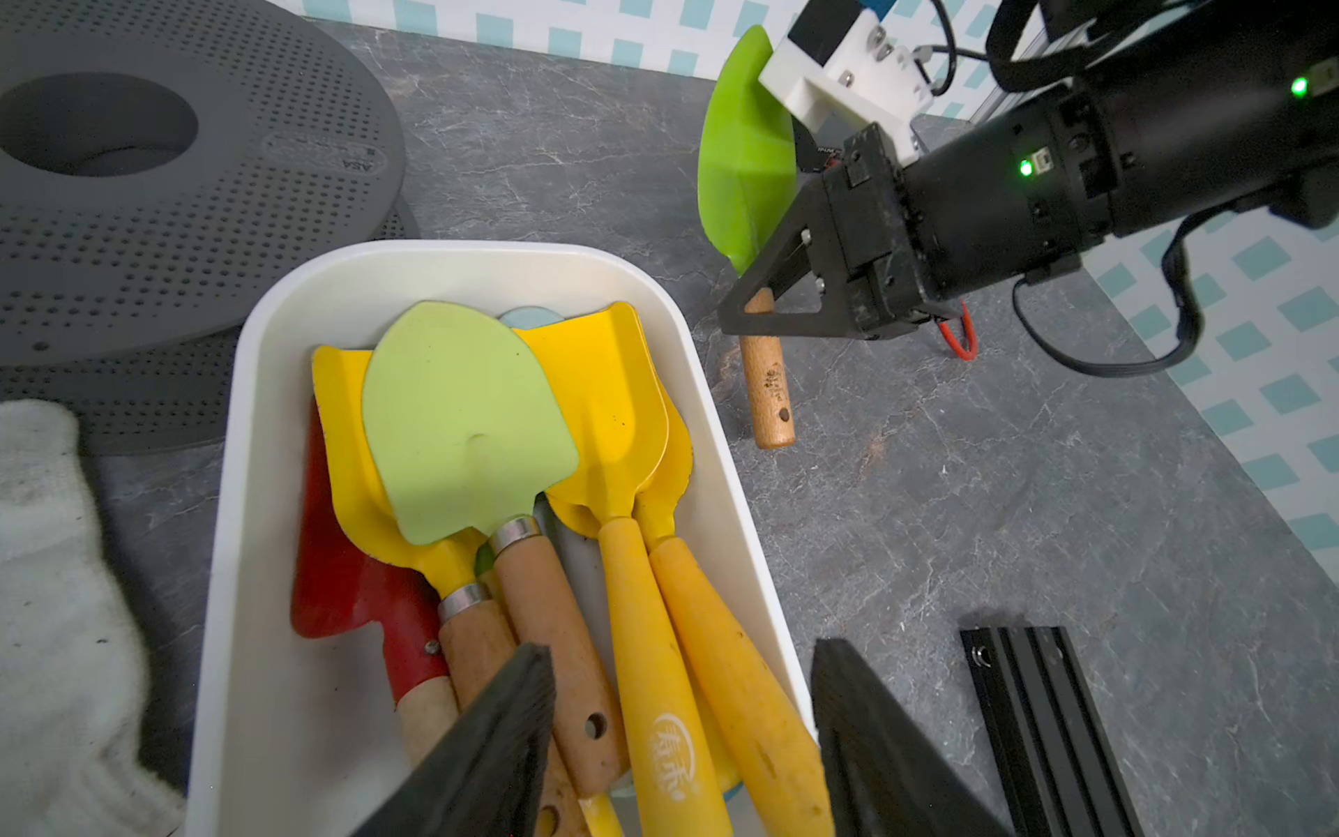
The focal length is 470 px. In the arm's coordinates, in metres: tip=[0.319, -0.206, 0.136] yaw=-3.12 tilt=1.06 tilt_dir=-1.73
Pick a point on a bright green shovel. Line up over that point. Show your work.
Bright green shovel: pixel (746, 166)
Spot straight below the gripper: (606, 689)
Error right in the image ≈ 0.049 m
Error up in the image ≈ 0.227 m
Image right, in the arm's axes = (cos(yaw), sin(yaw)) = (cos(-3.12), sin(-3.12)) = (-1.000, -0.022)
Image up, in the arm's axes = (-sin(yaw), cos(yaw)) = (0.022, -1.000)
Move = error right × image right + error up × image up = 0.049 × (-1.000, -0.022) + 0.227 × (0.022, -1.000) = (-0.044, -0.228) m
Target = tip + move = (0.319, -0.206) + (-0.044, -0.228) = (0.275, -0.434) m
Length of the move = √((-0.044)² + (-0.228)²) = 0.232 m
Lined up to begin with (within 0.02 m)? 0.232 ≥ 0.02, so no
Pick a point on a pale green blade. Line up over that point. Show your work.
Pale green blade: pixel (464, 419)
Spot straight below the gripper: (606, 689)
Error right in the image ≈ -0.065 m
Error up in the image ≈ 0.089 m
Image right, in the arm's axes = (cos(yaw), sin(yaw)) = (cos(-3.12), sin(-3.12)) = (-1.000, -0.022)
Image up, in the arm's axes = (-sin(yaw), cos(yaw)) = (0.022, -1.000)
Move = error right × image right + error up × image up = -0.065 × (-1.000, -0.022) + 0.089 × (0.022, -1.000) = (0.067, -0.088) m
Target = tip + move = (0.319, -0.206) + (0.067, -0.088) = (0.386, -0.294) m
Length of the move = √(0.067² + (-0.088)²) = 0.111 m
Lined up to begin with (within 0.02 m)? 0.111 ≥ 0.02, so no
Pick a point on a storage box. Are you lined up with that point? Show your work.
Storage box: pixel (464, 255)
Spot straight below the gripper: (606, 689)
Error right in the image ≈ -0.076 m
Error up in the image ≈ 0.144 m
Image right, in the arm's axes = (cos(yaw), sin(yaw)) = (cos(-3.12), sin(-3.12)) = (-1.000, -0.022)
Image up, in the arm's axes = (-sin(yaw), cos(yaw)) = (0.022, -1.000)
Move = error right × image right + error up × image up = -0.076 × (-1.000, -0.022) + 0.144 × (0.022, -1.000) = (0.079, -0.142) m
Target = tip + move = (0.319, -0.206) + (0.079, -0.142) = (0.398, -0.348) m
Length of the move = √(0.079² + (-0.142)²) = 0.162 m
Lined up (within 0.02 m)? 0.162 ≥ 0.02, so no
